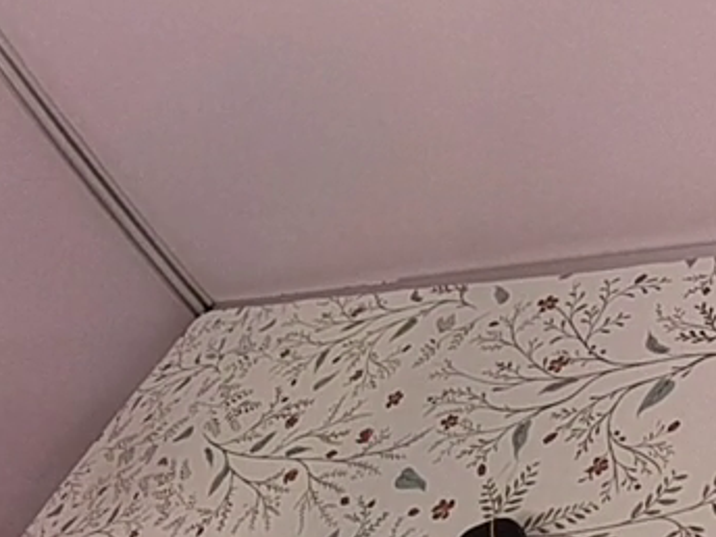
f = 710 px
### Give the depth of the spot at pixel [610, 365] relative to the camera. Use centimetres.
45.4cm.

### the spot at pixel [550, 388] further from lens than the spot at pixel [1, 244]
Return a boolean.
False

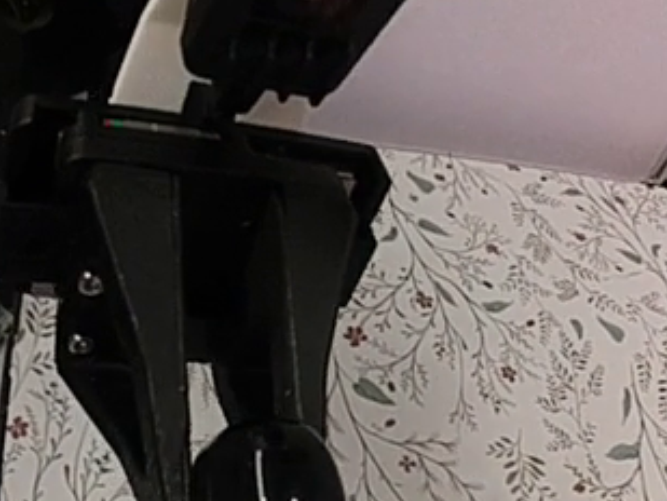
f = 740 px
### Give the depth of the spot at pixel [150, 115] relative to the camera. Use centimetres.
17.6cm.

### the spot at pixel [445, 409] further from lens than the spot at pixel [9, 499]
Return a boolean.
True

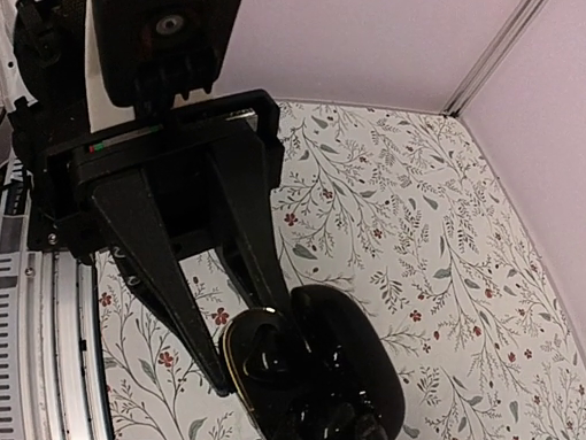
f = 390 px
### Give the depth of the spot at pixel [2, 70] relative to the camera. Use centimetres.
28.2cm.

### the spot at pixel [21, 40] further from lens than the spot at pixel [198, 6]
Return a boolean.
True

